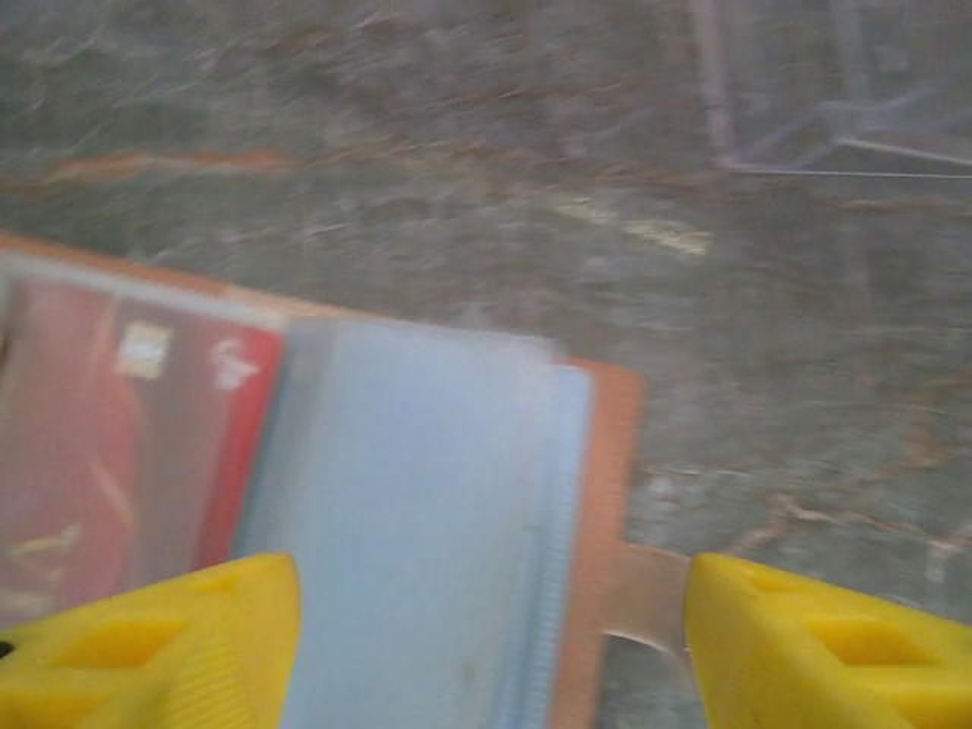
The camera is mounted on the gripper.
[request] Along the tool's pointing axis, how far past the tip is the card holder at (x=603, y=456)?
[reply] Along where the gripper points, the separation between its tips and the card holder at (x=603, y=456) is 5 cm.
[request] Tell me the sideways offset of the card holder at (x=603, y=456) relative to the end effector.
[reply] To line the gripper up with the card holder at (x=603, y=456), it needs to move 3 cm right.
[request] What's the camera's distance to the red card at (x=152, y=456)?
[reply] The estimated depth of the red card at (x=152, y=456) from the camera is 12 cm.
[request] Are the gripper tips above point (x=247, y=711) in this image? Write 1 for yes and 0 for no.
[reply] 1.
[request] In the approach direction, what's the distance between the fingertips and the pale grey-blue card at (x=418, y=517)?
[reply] The gripper's remaining advance to be level with the pale grey-blue card at (x=418, y=517) is 3 cm.
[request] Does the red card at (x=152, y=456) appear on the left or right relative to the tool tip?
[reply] The lateral correction needed for the red card at (x=152, y=456) is to the left.
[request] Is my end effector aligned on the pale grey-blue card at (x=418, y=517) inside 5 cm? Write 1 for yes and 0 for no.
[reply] 1
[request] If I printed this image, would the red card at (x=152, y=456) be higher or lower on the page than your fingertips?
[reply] The red card at (x=152, y=456) is higher in the image.
